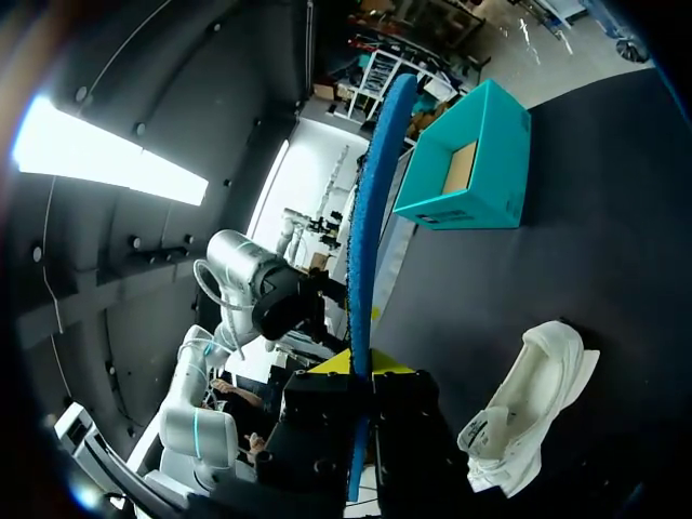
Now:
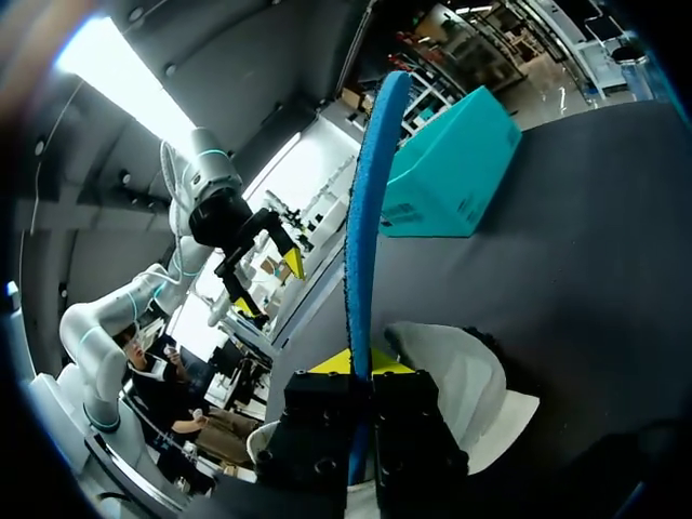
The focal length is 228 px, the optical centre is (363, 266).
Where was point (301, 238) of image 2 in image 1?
[324, 239]
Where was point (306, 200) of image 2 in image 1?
[317, 202]
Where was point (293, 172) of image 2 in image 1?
[294, 179]
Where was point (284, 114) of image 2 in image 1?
[265, 127]
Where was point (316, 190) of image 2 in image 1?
[323, 190]
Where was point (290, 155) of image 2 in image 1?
[284, 164]
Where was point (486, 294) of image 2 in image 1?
[544, 279]
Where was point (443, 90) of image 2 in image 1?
[413, 58]
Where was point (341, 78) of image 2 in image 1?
[307, 76]
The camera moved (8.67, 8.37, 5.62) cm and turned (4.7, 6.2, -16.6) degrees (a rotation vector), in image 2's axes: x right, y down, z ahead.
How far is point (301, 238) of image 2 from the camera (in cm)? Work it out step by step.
Match in image 1: (324, 239)
Lens distortion: small
Corrected for the turn = (324, 239) rotated by (-4.7, -6.2, 16.6) degrees = (306, 243)
Parallax in x = 306 − 301 = 5 px, too small to triangulate
Estimated depth ≈ 401.7 cm
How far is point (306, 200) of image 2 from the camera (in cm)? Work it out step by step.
Match in image 1: (317, 202)
Lens distortion: small
Corrected for the turn = (317, 202) rotated by (-4.7, -6.2, 16.6) degrees = (310, 206)
Parallax in y = 206 − 200 = 6 px, too small to triangulate
Estimated depth ≈ 446.8 cm
